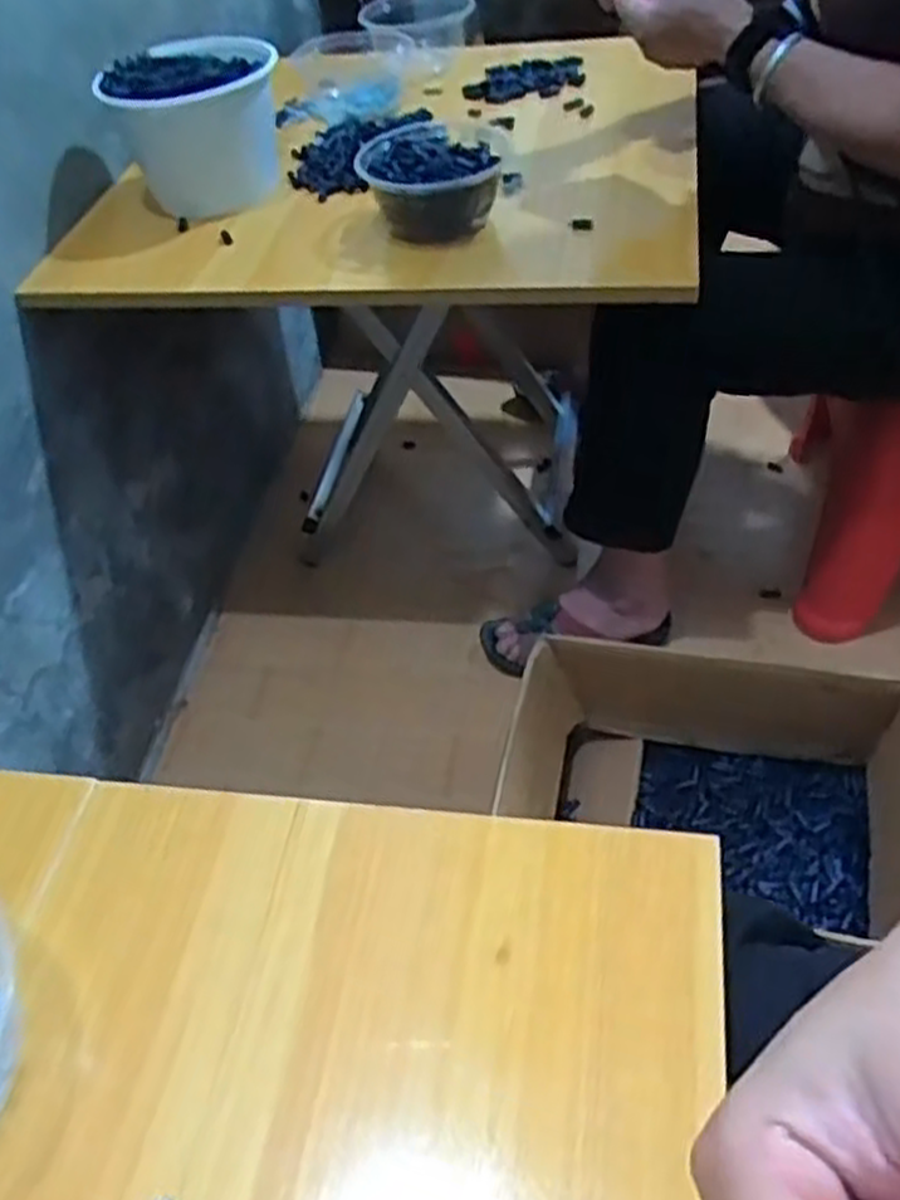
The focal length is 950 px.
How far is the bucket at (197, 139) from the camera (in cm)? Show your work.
Opposite edges: (91, 92), (273, 92)
True span ≈ 16.9 cm
Span in pixels = 273 - 91 = 182 px
Distance from the camera = focal length · true span / span in pixels = 950 · 16.9 / 182 = 88.2 cm
